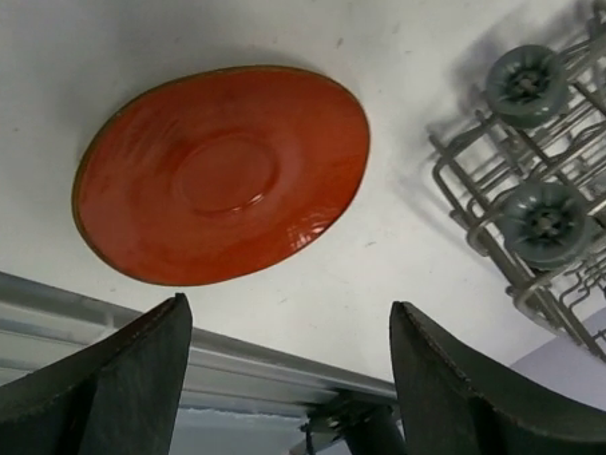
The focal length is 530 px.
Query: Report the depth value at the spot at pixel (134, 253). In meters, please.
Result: 0.218 m
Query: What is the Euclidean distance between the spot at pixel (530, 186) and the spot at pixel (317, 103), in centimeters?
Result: 8.4 cm
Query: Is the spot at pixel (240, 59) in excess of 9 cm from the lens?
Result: Yes
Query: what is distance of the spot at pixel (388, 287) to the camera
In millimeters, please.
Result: 380 mm
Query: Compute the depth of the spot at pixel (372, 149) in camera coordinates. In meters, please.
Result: 0.254 m
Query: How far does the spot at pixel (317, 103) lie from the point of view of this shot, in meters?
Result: 0.195 m
